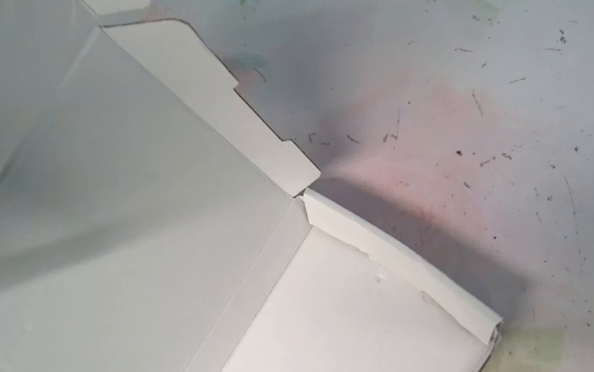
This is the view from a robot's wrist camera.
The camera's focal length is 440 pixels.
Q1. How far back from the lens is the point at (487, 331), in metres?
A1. 0.205 metres, roughly.

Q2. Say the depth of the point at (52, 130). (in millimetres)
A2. Depth: 162 millimetres.

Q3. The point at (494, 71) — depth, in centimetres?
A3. About 27.3 centimetres.

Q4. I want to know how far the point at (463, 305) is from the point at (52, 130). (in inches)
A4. My estimate is 7.3 inches.

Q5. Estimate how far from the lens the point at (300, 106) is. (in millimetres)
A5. About 329 millimetres from the camera.

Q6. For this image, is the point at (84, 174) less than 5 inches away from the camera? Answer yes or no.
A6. No

